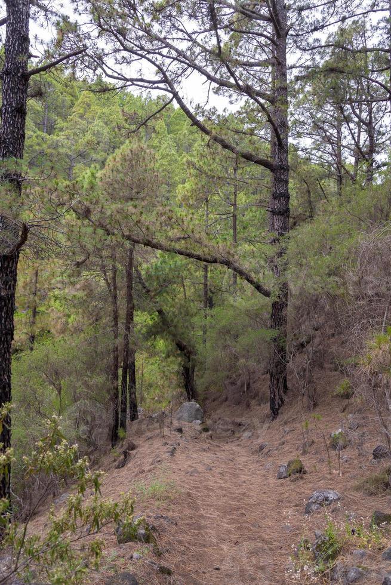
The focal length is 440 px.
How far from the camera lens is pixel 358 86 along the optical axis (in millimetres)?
9562

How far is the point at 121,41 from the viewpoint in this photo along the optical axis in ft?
25.0

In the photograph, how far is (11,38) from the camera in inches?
232

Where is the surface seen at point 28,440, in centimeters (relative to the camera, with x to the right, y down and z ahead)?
(-302, 267, 789)

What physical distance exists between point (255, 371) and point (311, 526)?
25.9ft

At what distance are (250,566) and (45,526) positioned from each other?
258cm

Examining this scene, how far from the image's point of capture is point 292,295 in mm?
8961

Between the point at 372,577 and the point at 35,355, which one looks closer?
the point at 372,577

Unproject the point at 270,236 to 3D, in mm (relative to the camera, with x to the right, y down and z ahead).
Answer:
(1694, -1281, 9922)

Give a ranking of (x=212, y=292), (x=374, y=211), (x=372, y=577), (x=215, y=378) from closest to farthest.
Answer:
1. (x=372, y=577)
2. (x=374, y=211)
3. (x=215, y=378)
4. (x=212, y=292)

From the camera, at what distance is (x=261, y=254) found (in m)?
10.6

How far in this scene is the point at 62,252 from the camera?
564 cm

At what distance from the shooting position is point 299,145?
47.4ft

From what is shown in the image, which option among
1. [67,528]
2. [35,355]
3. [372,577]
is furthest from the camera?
[35,355]

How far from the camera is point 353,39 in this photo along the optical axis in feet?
32.1

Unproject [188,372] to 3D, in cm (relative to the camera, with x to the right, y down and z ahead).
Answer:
(-21, 249, 1365)

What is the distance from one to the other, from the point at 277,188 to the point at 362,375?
221 inches

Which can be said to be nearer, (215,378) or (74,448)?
(74,448)

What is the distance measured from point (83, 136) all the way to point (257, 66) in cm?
1711

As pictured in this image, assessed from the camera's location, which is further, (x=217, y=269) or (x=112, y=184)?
(x=217, y=269)

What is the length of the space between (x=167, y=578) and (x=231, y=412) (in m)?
8.23

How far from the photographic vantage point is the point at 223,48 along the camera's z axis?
8.05 metres

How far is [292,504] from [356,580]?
2007 millimetres
